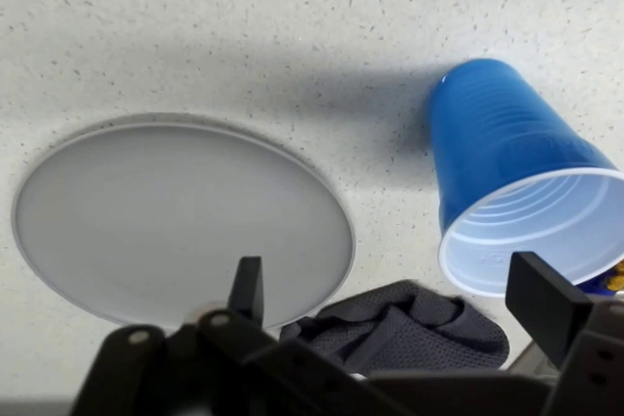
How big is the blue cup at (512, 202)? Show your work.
True size ~ 11.6 cm
Edges: (429, 128), (595, 275)
Size in the image = sqrt((595 - 429)**2 + (275 - 128)**2) = 222 px
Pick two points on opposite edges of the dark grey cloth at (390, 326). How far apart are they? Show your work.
True size ~ 21.3 cm
Edges: (280, 333), (491, 321)
Size in the image = sqrt((491 - 280)**2 + (333 - 321)**2) = 211 px
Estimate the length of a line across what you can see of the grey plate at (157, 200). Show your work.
True size ~ 26.0 cm
Edges: (14, 225), (349, 223)
Size in the image = sqrt((349 - 14)**2 + (225 - 223)**2) = 335 px
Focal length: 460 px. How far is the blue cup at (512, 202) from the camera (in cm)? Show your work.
Depth = focal length * true size / size in the image = 460 * 11.6 / 222 = 24.0 cm
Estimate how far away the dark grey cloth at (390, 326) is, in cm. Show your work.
Depth = focal length * true size / size in the image = 460 * 21.3 / 211 = 46.4 cm
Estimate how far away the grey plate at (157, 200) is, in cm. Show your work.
Depth = focal length * true size / size in the image = 460 * 26.0 / 335 = 35.7 cm
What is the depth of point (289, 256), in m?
0.391
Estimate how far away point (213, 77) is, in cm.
27.3
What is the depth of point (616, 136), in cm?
30.6
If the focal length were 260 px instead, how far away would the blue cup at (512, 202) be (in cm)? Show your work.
Depth = focal length * true size / size in the image = 260 * 11.6 / 222 = 13.6 cm
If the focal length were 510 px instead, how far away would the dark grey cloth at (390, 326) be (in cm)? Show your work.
Depth = focal length * true size / size in the image = 510 * 21.3 / 211 = 51.5 cm
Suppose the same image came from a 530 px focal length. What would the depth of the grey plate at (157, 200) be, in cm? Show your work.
Depth = focal length * true size / size in the image = 530 * 26.0 / 335 = 41.1 cm
